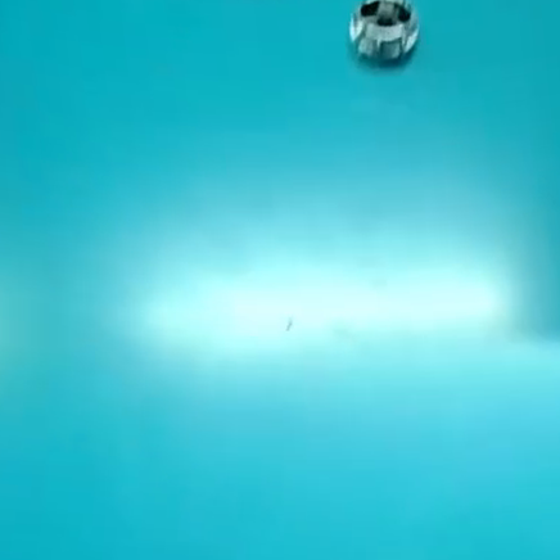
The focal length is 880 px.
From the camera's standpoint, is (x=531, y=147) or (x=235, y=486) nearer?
(x=531, y=147)

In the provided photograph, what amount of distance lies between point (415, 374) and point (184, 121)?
229mm

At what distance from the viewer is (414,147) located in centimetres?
48.3

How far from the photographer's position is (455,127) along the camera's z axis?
0.470 metres

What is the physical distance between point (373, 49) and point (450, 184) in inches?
6.83

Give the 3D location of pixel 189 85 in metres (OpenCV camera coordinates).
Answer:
(-0.047, -0.101, 0.462)

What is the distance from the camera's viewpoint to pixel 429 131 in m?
0.475

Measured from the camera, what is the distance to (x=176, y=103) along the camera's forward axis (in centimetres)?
46.5

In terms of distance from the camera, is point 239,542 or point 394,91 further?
point 239,542

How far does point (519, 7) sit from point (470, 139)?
0.096 meters

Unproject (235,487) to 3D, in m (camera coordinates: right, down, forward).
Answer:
(-0.029, 0.136, 0.573)

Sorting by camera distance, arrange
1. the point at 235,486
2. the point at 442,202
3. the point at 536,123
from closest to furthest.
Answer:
the point at 536,123 → the point at 442,202 → the point at 235,486

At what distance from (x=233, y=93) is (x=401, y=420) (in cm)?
25.7

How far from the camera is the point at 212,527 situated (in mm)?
576

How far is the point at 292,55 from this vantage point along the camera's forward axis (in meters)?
0.458

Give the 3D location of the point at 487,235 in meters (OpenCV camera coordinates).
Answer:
(0.122, -0.026, 0.508)

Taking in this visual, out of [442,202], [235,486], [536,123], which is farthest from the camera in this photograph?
[235,486]

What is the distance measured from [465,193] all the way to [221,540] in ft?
0.906

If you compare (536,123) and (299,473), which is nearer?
(536,123)

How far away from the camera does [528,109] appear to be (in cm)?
44.4

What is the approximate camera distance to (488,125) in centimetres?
46.1

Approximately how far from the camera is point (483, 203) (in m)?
0.494

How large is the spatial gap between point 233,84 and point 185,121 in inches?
1.26
